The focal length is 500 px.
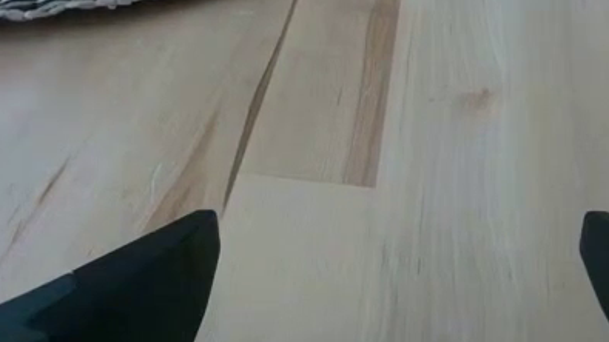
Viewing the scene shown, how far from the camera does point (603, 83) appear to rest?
171 mm

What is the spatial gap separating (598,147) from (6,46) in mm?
221

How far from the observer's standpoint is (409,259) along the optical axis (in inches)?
5.45

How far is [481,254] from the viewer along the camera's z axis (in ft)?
0.45

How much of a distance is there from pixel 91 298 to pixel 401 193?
3.92 inches

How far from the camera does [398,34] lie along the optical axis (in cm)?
19.4

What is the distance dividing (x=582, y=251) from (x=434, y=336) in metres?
0.04

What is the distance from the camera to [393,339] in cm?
12.6

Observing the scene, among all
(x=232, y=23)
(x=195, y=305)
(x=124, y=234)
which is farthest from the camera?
(x=232, y=23)

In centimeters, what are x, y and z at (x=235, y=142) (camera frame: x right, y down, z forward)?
(-2.2, -0.9, 16.7)

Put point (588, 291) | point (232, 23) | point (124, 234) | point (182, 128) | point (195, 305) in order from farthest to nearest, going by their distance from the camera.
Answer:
point (232, 23) → point (182, 128) → point (124, 234) → point (588, 291) → point (195, 305)

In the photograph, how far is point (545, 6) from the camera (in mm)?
199

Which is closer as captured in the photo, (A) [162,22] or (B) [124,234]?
(B) [124,234]

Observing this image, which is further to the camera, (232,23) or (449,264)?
(232,23)

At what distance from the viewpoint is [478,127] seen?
0.537 feet

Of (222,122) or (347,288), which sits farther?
(222,122)

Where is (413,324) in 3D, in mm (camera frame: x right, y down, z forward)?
(28, 39, 128)

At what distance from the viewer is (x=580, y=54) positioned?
0.594 feet

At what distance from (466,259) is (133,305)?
0.302ft

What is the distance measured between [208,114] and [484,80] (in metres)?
0.10

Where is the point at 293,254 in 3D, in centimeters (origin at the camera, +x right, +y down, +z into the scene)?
(-0.3, 2.3, 14.2)

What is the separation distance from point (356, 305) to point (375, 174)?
0.139 feet

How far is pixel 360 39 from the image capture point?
19.3 centimetres
